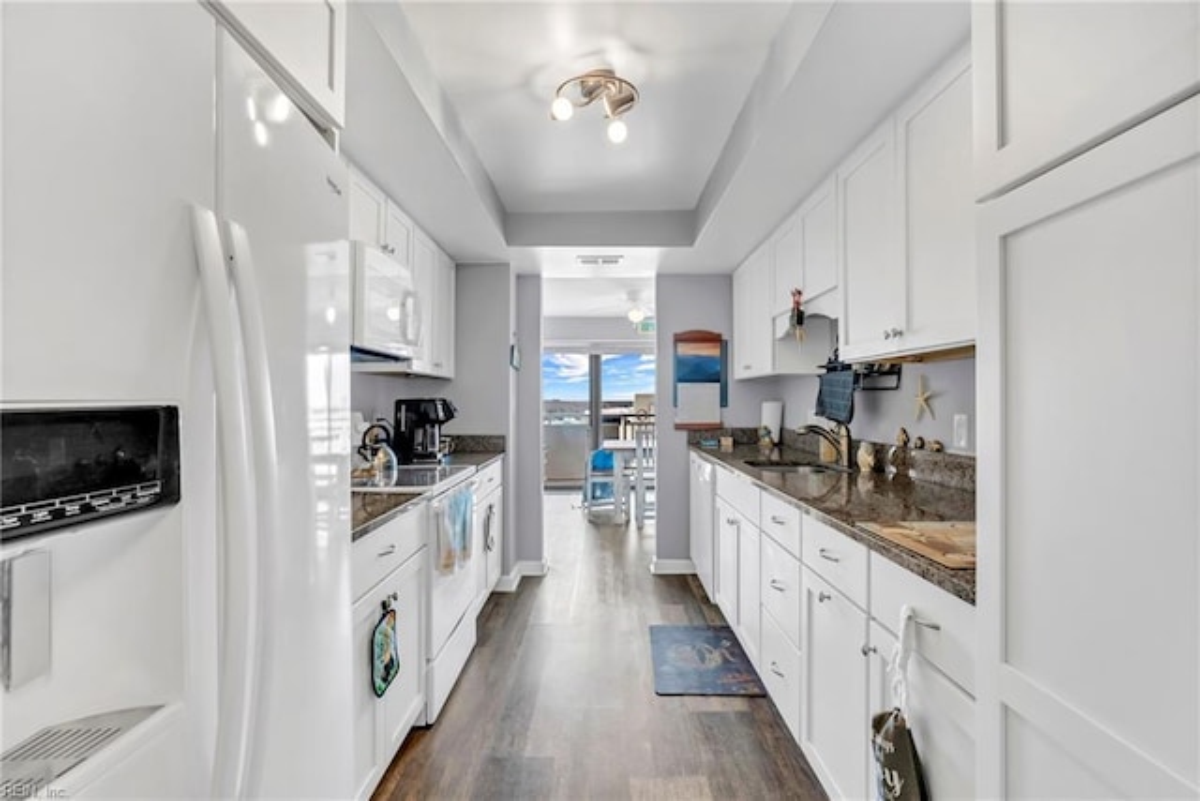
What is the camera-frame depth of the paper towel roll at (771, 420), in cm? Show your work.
Edges: (773, 400), (773, 443)
Real size parallel to the image plane ≈ 29.5 cm
Size in the image = 443 - 400 = 43 px
Focal length ≈ 570 px
Depth = focal length * real size / size in the image = 570 * 29.5 / 43 = 391.0 cm
